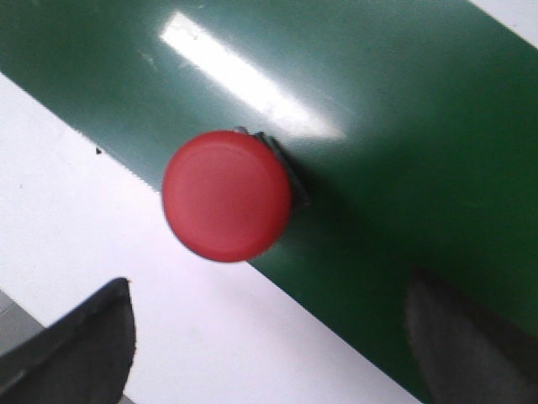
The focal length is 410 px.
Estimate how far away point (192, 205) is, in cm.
9.9
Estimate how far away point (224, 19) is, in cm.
18.7
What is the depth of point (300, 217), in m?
0.190
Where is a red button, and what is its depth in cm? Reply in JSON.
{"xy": [227, 191], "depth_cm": 9.7}
